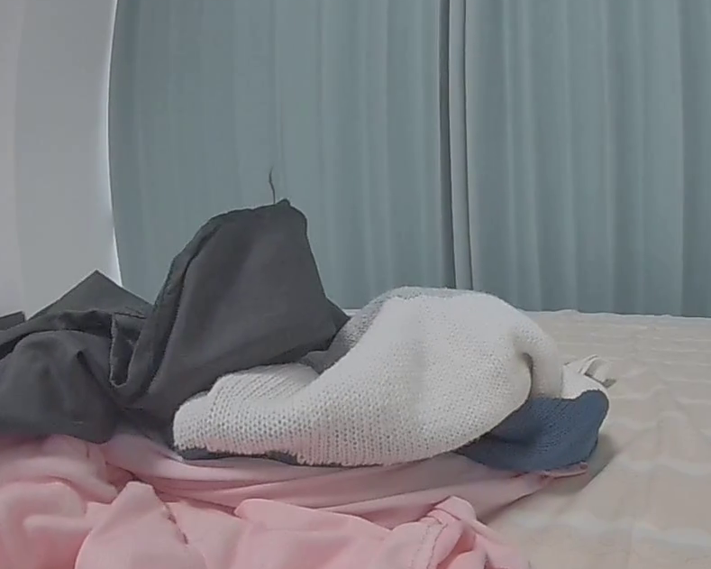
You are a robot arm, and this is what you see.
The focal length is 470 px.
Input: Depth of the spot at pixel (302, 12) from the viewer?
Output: Around 62.8 in
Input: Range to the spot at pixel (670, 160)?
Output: Around 40.4 in
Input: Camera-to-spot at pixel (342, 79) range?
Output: Around 60.0 in
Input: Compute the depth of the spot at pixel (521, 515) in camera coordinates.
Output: Around 9.0 in
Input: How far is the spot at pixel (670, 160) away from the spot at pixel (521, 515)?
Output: Around 45.5 in
